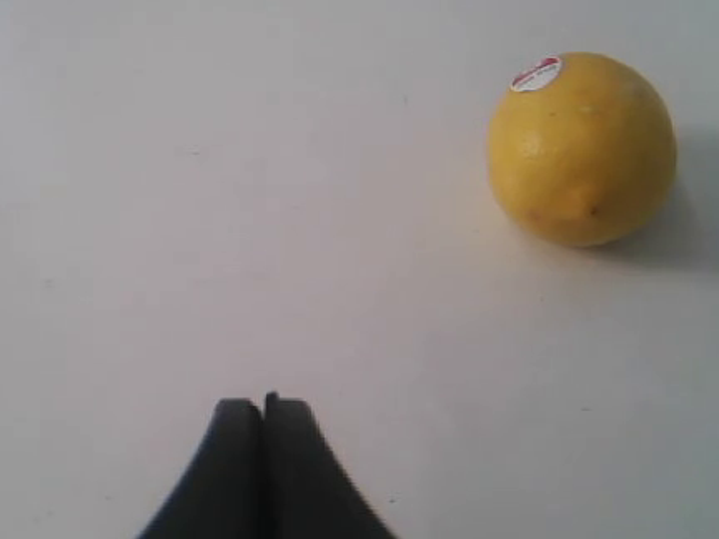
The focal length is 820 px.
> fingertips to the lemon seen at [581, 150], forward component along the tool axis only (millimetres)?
Around 128 millimetres.
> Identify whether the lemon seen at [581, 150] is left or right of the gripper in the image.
Right.
